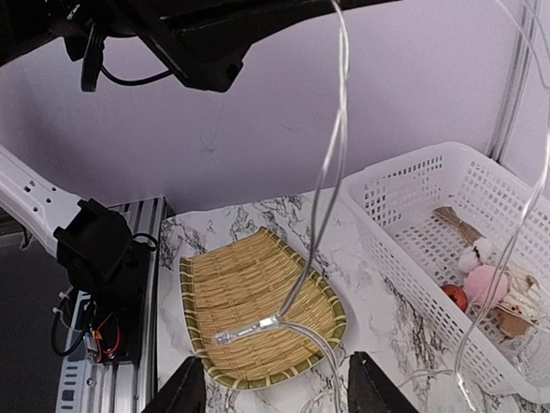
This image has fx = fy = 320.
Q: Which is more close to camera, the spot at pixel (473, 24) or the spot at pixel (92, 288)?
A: spot at pixel (92, 288)
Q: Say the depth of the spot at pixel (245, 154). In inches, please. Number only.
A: 21.8
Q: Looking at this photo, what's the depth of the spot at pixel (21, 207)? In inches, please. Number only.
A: 10.8
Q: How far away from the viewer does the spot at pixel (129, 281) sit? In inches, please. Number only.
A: 14.7
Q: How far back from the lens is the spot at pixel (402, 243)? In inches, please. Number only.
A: 17.6
